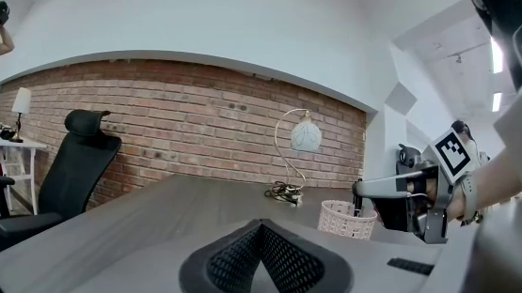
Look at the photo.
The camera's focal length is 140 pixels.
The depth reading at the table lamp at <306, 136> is 0.56m.
